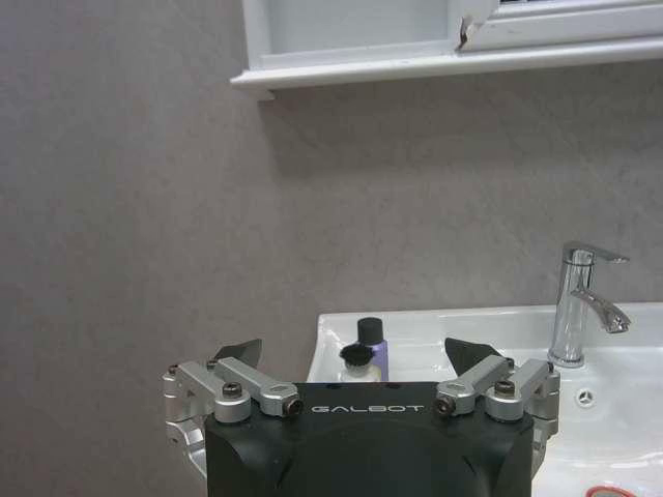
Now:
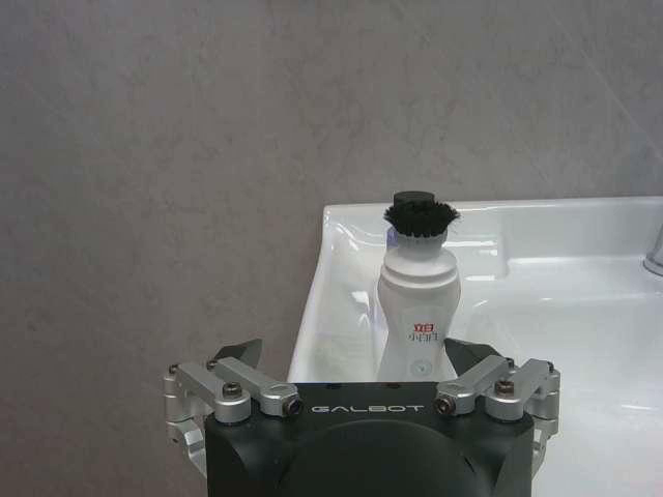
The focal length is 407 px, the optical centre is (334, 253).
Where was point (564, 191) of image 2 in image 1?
[489, 302]
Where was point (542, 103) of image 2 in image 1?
[466, 244]
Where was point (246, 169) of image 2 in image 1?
[263, 288]
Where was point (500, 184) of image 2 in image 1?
[444, 298]
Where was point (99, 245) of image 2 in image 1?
[155, 341]
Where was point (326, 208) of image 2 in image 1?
[321, 316]
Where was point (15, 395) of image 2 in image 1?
[75, 459]
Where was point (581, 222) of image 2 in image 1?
[501, 325]
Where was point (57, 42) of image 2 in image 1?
[140, 208]
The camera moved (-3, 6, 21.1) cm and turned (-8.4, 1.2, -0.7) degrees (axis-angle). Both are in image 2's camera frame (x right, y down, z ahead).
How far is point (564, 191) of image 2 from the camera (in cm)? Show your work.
In image 1: (489, 302)
Lens distortion: small
Without the rotation = (489, 302) rotated by (8.4, -1.2, 0.7) degrees = (478, 244)
Shift in x = 478 − 564 = -86 px
Pixels from centre = 478 − 334 = 144 px
Depth = (focal length × move right − pixels from centre × move ahead) ÷ shift = (407 × (-3) − 144 × 21.1) ÷ (-86) = (-1221 − 3038.4) ÷ (-86) = -4259.4 ÷ (-86) = 49.5 cm
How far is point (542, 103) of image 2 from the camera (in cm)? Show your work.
In image 1: (466, 244)
Lens distortion: small
Without the rotation = (466, 244) rotated by (8.4, -1.2, 0.7) degrees = (459, 186)
Shift in x = 459 − 542 = -83 px
Pixels from centre = 459 − 334 = 125 px
Depth = (focal length × move right − pixels from centre × move ahead) ÷ shift = (407 × (-3) − 125 × 21.1) ÷ (-83) = (-1221 − 2637.5) ÷ (-83) = -3858.5 ÷ (-83) = 46.5 cm
